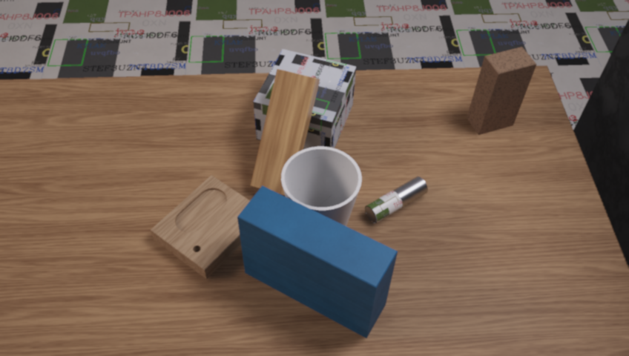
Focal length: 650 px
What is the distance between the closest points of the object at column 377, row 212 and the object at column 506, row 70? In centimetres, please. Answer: 11.0
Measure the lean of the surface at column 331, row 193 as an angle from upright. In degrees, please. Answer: 8
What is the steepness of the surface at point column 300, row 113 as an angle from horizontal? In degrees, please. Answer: 46
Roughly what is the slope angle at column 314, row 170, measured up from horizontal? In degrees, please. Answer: 82
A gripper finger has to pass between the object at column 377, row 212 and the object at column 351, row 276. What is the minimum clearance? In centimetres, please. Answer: 7.6
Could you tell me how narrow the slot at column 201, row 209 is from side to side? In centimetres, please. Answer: 3.1
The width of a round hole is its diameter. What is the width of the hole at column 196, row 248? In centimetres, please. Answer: 0.8
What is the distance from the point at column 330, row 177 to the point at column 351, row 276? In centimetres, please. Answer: 15.0
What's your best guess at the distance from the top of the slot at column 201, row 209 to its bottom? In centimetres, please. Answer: 0.4
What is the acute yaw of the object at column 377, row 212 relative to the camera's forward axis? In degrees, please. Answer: 54
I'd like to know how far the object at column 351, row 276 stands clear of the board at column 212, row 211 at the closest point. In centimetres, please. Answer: 2.0
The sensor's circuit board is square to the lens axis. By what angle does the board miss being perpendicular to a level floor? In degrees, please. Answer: 52
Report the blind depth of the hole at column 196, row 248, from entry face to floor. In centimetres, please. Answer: 1.1
